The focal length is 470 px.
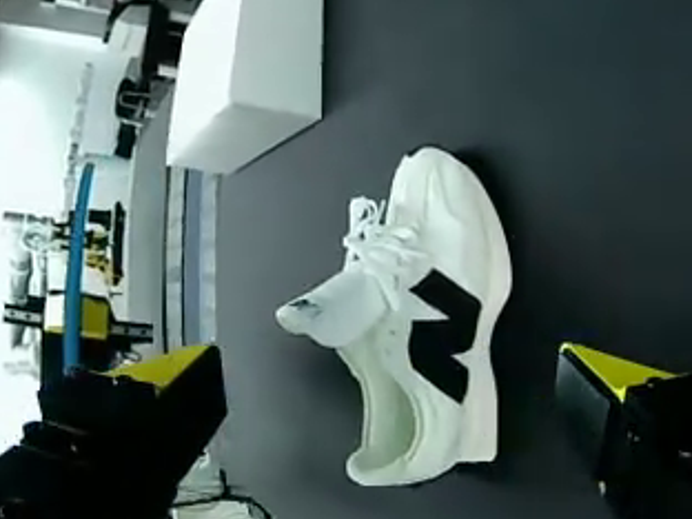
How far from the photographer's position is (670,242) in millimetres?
253

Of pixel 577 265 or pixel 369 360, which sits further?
pixel 369 360

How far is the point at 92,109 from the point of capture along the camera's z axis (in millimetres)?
3739

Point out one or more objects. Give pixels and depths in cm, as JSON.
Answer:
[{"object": "shoe", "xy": [415, 327], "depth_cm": 34.9}]

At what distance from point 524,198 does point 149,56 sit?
3620mm

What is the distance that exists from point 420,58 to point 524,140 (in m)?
0.17

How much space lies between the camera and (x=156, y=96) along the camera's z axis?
3482 millimetres

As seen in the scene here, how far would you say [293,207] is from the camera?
0.70 metres

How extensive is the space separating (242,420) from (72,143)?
374.8 cm

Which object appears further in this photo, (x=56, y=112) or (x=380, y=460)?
(x=56, y=112)

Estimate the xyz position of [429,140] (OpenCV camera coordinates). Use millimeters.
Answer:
(83, -118, 451)

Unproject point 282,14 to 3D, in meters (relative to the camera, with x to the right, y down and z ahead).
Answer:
(-0.097, -0.344, 0.595)

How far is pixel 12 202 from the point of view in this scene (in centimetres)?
364.2

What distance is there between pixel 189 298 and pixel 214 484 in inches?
50.43

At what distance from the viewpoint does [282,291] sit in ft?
2.39

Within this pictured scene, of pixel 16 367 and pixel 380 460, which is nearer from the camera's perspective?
pixel 380 460

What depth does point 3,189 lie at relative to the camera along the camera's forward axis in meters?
3.60

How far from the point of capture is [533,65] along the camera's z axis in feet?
1.12
